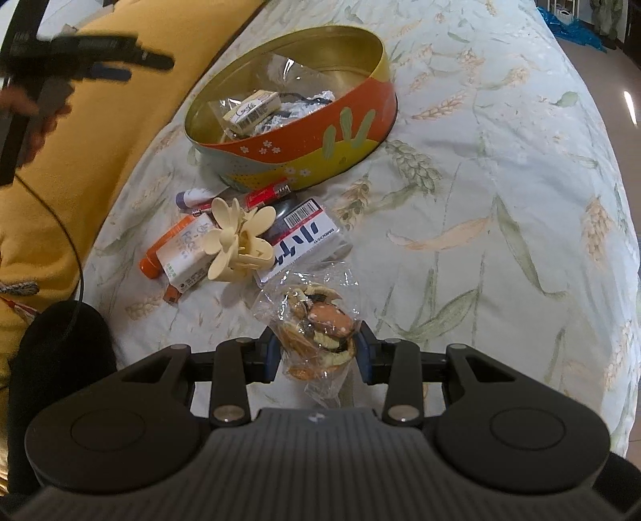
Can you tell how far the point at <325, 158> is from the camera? 28.8 centimeters.
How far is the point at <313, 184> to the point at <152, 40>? 49.8 centimeters.
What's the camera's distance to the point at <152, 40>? 41.9 centimeters.
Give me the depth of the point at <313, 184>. 31.2 centimeters.
